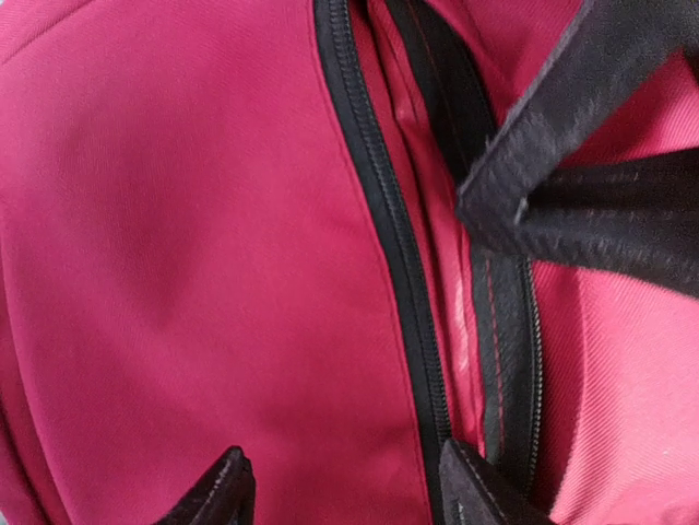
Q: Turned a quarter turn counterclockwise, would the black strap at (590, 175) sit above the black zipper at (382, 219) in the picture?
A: Yes.
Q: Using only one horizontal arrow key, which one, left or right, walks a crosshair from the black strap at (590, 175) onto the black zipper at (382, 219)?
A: Left.
